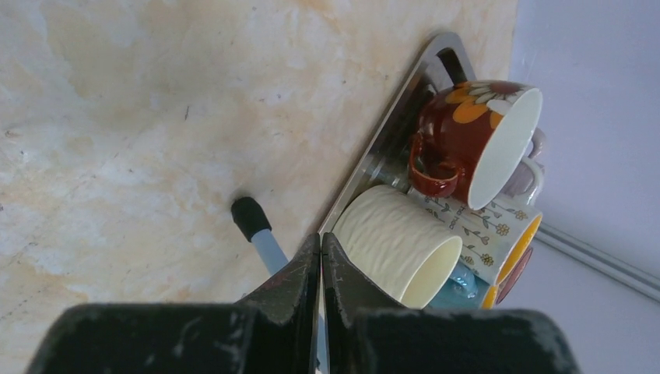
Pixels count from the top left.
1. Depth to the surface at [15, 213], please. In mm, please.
140 millimeters
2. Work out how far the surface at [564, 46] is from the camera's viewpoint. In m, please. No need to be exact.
0.39 meters
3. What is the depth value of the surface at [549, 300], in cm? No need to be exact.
58 centimeters
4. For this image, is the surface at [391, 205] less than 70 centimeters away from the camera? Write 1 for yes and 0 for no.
1
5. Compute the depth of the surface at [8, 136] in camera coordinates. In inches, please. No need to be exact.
5 inches
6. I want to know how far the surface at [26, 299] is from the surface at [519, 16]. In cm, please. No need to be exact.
51 centimeters
